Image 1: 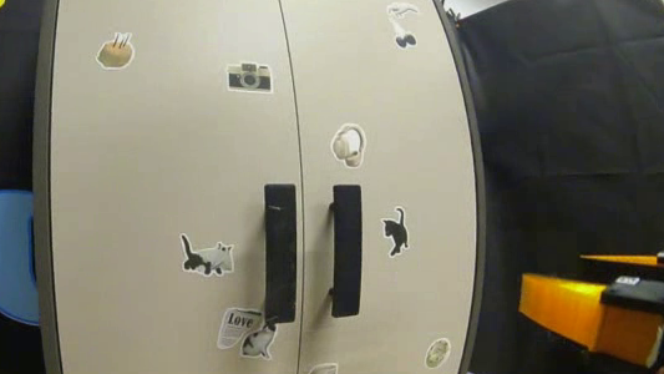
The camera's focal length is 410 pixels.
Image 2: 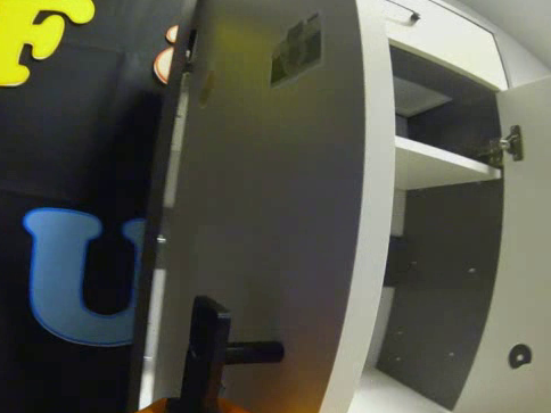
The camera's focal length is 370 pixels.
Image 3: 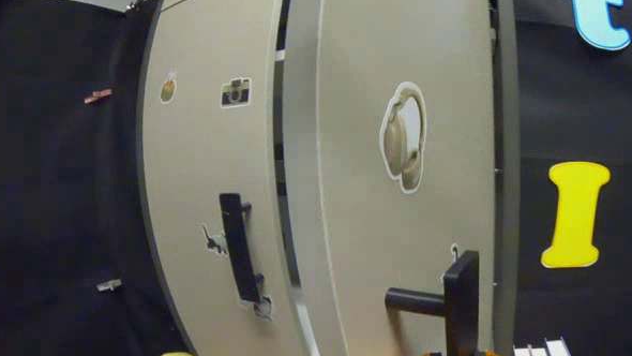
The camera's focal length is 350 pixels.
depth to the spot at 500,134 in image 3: 275 mm
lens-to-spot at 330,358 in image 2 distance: 114 mm
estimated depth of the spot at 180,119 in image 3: 454 mm
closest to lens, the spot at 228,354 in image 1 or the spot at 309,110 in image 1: the spot at 228,354 in image 1
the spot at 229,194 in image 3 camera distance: 382 mm
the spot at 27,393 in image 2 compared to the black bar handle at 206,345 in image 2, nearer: the black bar handle at 206,345 in image 2
